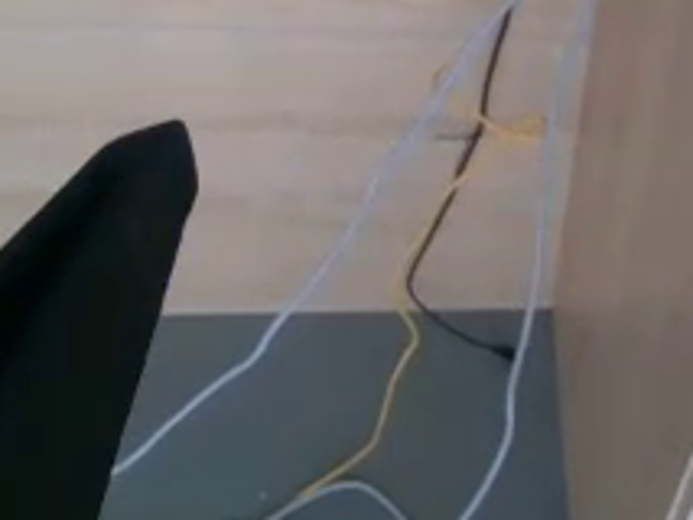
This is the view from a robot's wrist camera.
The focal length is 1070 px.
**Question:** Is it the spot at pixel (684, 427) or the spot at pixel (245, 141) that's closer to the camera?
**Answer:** the spot at pixel (684, 427)

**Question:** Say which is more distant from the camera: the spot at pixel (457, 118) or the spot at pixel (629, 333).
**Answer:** the spot at pixel (457, 118)

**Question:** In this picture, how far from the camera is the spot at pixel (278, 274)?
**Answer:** 1205 millimeters

